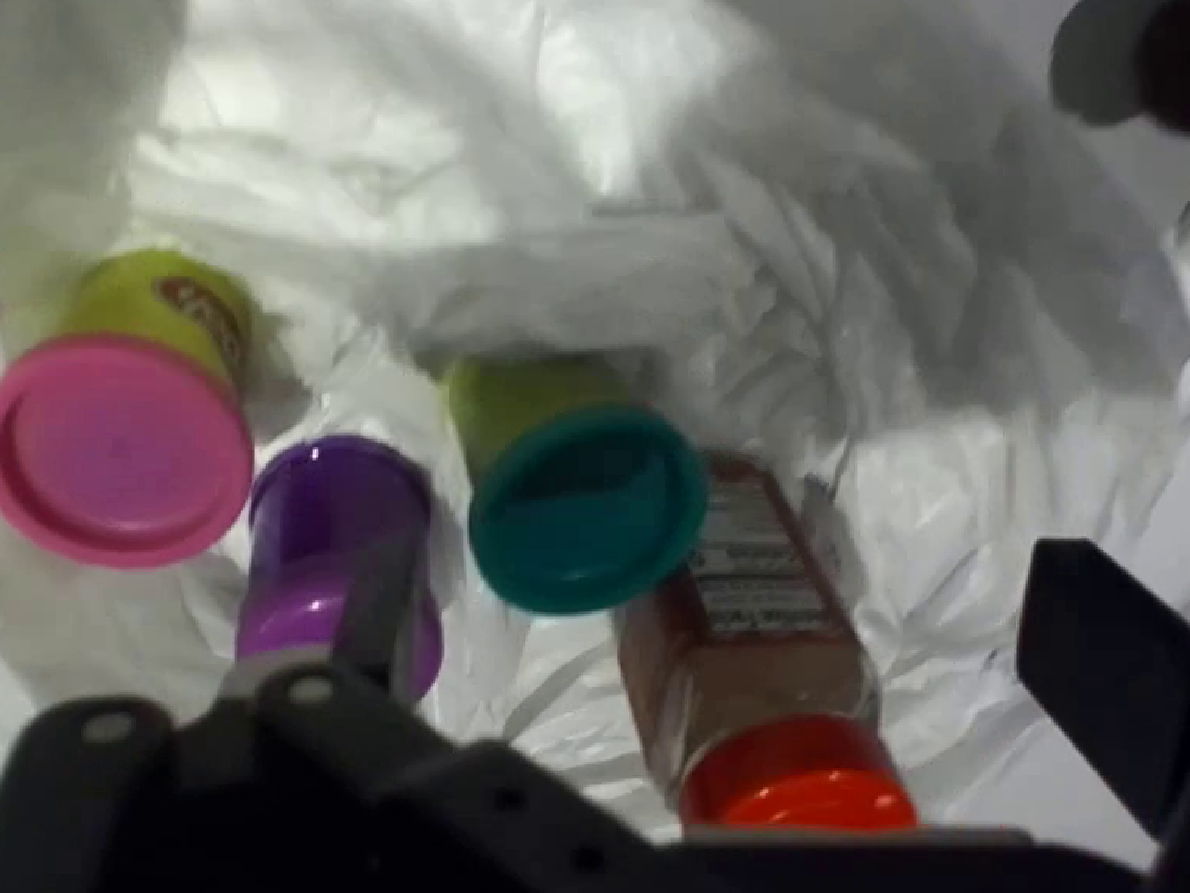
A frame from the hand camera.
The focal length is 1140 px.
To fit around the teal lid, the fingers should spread 50 millimeters.
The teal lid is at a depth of 238 millimeters.
